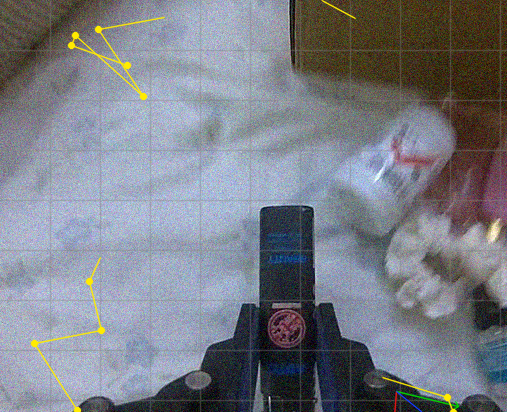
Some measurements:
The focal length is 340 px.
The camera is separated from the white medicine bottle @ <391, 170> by 125 millimetres.
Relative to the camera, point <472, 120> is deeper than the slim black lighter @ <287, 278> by 45 millimetres.
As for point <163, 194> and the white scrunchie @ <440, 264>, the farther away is point <163, 194>.
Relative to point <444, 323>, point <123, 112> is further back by 46 millimetres.
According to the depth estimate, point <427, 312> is 125 millimetres from the camera.
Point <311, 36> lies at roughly 156 millimetres from the camera.
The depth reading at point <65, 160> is 171 millimetres.
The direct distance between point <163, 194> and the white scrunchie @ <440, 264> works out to 129 millimetres.
